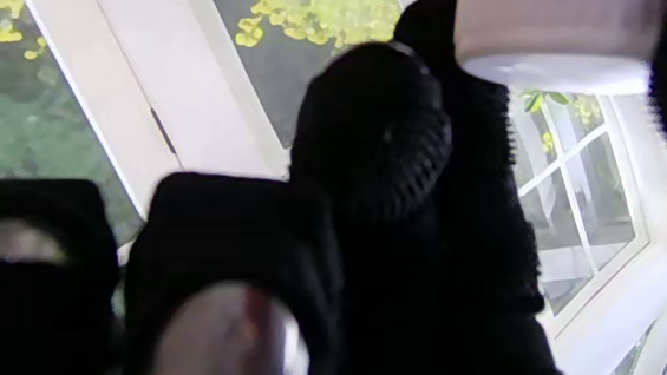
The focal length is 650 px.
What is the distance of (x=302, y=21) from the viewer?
57.1cm

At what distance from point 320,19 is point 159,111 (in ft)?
0.595

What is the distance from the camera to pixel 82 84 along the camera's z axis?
17.85 inches

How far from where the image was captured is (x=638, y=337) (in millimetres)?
904

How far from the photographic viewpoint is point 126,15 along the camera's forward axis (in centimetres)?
46.9

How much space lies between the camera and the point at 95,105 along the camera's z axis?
461mm

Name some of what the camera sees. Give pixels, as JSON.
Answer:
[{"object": "ribbed white screw cap", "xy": [566, 10]}]

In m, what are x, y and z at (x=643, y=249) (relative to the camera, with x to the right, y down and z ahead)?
(0.415, 0.079, 0.912)

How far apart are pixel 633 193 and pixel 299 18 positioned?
562 mm

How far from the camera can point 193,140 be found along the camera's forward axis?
0.512 metres

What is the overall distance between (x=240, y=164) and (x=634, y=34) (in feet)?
1.565

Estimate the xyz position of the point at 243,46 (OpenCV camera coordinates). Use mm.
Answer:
(-76, -121, 536)

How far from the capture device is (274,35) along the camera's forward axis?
554 millimetres

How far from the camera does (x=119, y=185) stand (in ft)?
1.567
